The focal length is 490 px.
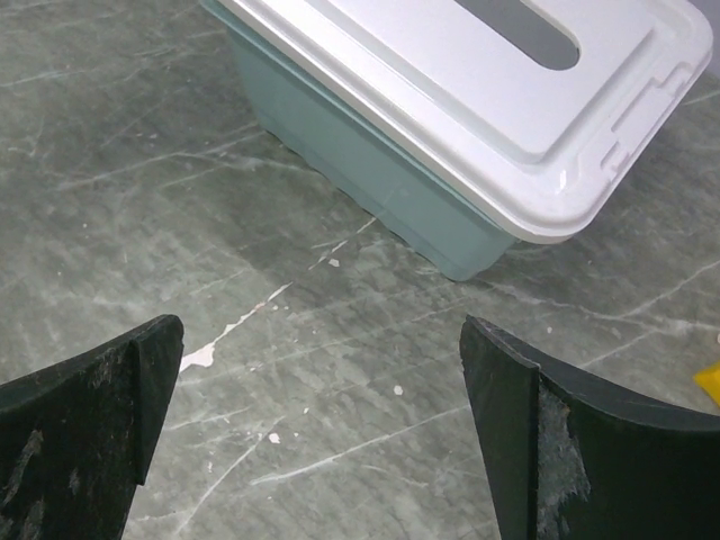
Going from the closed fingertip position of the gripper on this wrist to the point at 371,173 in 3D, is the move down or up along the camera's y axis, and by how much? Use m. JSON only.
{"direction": "up", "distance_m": 0.086}

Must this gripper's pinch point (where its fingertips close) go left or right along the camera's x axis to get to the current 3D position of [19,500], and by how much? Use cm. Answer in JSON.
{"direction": "left", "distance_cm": 4.1}

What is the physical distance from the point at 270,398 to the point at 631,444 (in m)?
0.311

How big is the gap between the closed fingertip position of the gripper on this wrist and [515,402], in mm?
64

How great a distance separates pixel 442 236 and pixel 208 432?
214mm

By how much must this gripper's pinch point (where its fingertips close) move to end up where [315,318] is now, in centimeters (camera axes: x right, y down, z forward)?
(-2.3, 2.0, 22.7)

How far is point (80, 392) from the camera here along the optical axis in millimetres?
90

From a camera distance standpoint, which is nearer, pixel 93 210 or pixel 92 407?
pixel 92 407

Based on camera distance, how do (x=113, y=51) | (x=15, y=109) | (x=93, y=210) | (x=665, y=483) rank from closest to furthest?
(x=665, y=483), (x=93, y=210), (x=15, y=109), (x=113, y=51)

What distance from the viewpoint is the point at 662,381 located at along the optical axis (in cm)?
38.0

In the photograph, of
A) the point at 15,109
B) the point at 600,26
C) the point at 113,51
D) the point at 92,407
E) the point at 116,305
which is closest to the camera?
the point at 92,407

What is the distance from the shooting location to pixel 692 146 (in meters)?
0.479

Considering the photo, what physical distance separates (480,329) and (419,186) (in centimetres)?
19.5

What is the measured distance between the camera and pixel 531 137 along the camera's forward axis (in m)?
0.265

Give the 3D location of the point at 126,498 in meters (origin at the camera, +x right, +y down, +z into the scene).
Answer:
(-0.055, 0.054, 0.111)

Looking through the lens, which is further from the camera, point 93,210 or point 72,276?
point 93,210

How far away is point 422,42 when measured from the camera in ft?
0.928

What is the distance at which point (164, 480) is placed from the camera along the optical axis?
1.054 feet

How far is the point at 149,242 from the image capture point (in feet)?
1.281

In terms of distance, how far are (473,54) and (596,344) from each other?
242mm

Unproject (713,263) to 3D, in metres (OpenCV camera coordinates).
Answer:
(0.303, -0.005, 0.427)

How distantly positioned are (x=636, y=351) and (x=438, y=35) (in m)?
0.282

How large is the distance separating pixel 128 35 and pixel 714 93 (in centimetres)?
60.1

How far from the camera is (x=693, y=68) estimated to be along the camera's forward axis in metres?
0.306

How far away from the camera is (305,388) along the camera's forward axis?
1.162ft

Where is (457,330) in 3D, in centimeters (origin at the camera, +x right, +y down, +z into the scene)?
(7.5, 4.7, 38.3)

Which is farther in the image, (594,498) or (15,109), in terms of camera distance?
(15,109)
